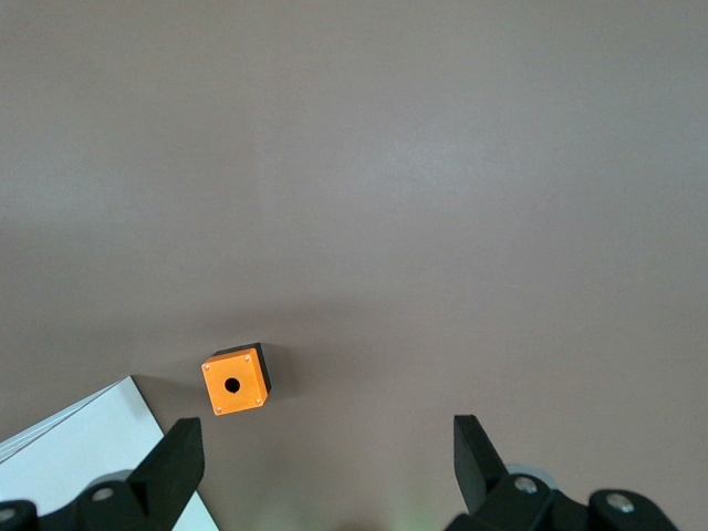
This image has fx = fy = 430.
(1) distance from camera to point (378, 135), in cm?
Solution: It's 61.7 cm away.
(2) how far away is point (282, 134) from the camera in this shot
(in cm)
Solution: Close to 61.8 cm.
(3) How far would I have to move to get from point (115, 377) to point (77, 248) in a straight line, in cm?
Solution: 20.6 cm or so.
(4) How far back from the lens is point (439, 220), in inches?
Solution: Point (439, 220) sits about 24.8 in away.
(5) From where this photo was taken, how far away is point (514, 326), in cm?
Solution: 64.5 cm or so.
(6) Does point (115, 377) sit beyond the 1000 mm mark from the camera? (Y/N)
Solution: N
